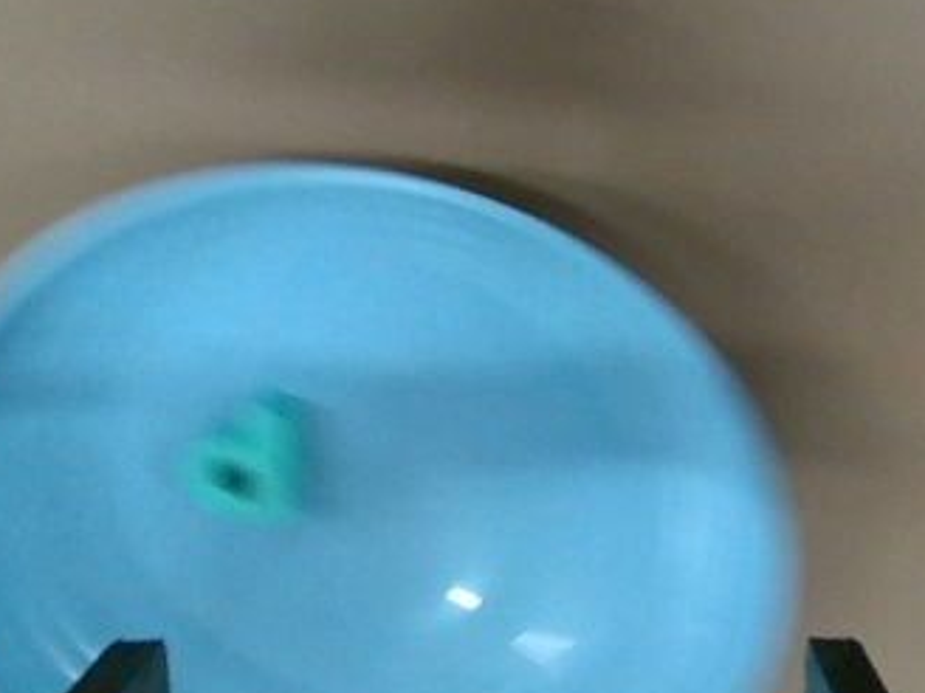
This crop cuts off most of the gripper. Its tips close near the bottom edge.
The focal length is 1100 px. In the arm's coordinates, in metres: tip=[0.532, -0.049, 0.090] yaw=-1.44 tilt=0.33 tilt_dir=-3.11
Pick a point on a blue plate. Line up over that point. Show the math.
Blue plate: pixel (494, 325)
Where the gripper would land: (525, 363)
Error right in the image: about -0.006 m
Error up in the image: about 0.010 m
Image right, in the arm's axes = (cos(yaw), sin(yaw)) = (cos(-1.44), sin(-1.44)) = (0.130, -0.991)
Image up, in the arm's axes = (-sin(yaw), cos(yaw)) = (0.991, 0.130)
Move = error right * image right + error up * image up = -0.006 * (0.130, -0.991) + 0.010 * (0.991, 0.130) = (0.009, 0.007) m
Goal = tip + move = (0.532, -0.049) + (0.009, 0.007) = (0.541, -0.042) m
Distance to move = sqrt(0.009^2 + 0.007^2) = 0.011 m
Already lined up (within 0.02 m)? 0.011 < 0.02, so yes
